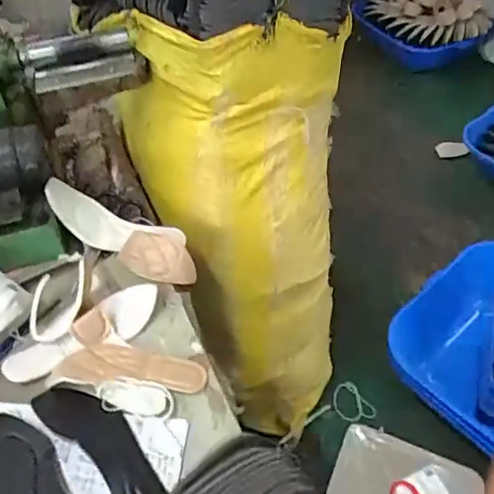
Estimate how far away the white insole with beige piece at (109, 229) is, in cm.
88.4
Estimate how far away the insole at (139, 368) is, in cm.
73.1
